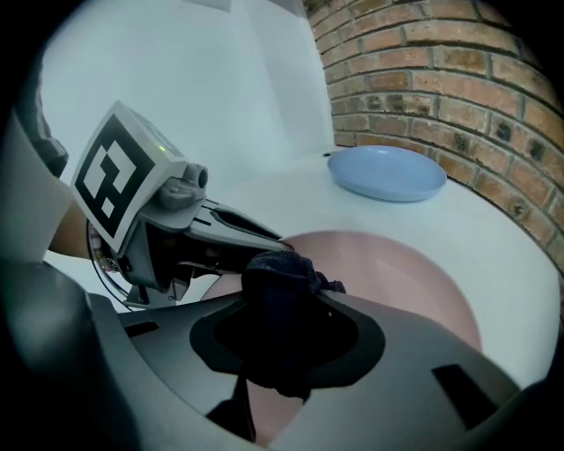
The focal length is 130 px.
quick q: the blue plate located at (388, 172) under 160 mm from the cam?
Nope.
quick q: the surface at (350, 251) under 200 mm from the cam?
Yep.
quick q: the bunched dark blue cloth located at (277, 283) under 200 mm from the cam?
Yep.
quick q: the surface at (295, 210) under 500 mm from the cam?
Yep.
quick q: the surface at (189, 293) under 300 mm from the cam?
Yep.
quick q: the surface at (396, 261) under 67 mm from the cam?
Nope.
